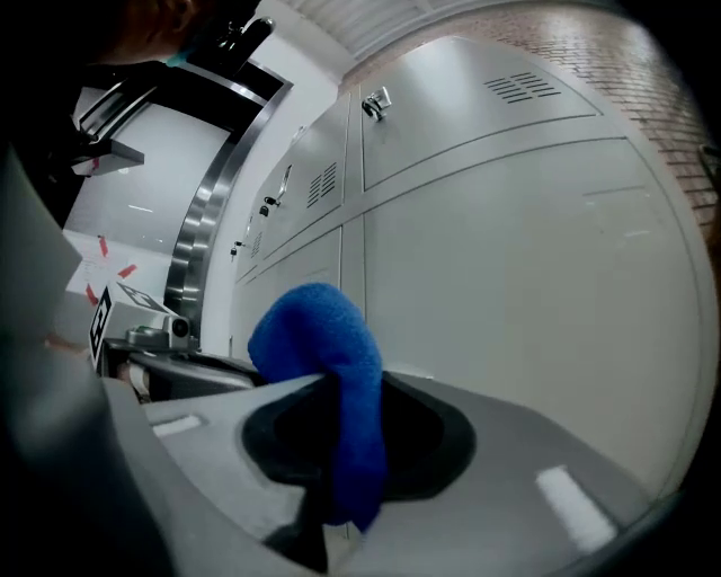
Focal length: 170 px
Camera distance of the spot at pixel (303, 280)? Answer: I'd estimate 22.0 cm.
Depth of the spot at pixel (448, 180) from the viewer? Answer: Somewhere near 11.6 cm.
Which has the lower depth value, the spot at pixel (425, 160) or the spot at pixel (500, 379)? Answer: That's the spot at pixel (500, 379).
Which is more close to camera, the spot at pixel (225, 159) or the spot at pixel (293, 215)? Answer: I'd say the spot at pixel (293, 215).
